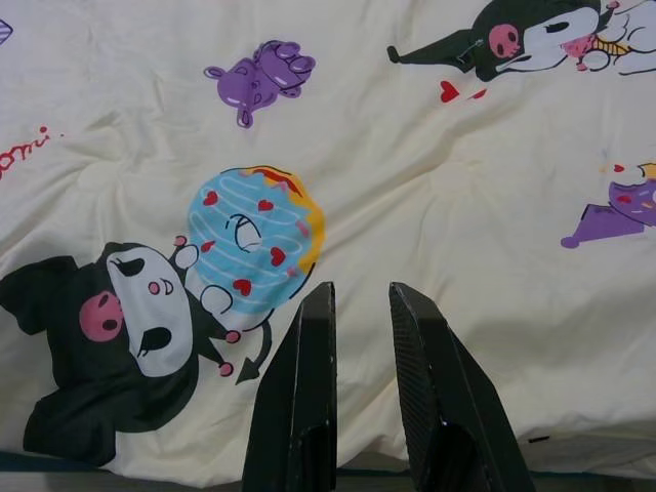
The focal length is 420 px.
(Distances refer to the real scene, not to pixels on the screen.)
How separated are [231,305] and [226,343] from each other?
29mm

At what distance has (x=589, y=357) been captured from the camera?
0.30 metres

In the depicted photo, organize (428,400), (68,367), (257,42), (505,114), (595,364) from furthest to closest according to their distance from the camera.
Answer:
1. (257,42)
2. (505,114)
3. (68,367)
4. (595,364)
5. (428,400)

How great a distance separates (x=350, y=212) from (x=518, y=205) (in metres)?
0.13

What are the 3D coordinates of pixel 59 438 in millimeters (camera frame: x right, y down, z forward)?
(-197, 137, 312)

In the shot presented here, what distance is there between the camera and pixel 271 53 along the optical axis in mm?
457

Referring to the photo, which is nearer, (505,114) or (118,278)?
(118,278)

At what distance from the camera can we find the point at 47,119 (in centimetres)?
42.7

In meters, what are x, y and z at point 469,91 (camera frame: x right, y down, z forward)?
(0.137, -0.154, 0.406)

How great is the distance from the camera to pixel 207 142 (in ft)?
1.33

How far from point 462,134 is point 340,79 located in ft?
0.46

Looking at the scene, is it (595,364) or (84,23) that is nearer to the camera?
(595,364)

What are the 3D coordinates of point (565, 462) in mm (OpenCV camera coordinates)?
(188, 167, 338)

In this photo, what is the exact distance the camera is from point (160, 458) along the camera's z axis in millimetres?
314

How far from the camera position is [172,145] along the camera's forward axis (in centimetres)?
40.3

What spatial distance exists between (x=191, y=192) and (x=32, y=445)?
8.85 inches

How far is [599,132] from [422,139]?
0.14 metres

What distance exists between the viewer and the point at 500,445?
0.214ft

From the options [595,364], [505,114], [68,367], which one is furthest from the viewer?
[505,114]

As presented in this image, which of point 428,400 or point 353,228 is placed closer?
point 428,400

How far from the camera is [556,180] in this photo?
1.113 feet

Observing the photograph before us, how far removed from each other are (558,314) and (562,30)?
0.30 meters

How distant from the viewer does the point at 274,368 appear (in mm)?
79
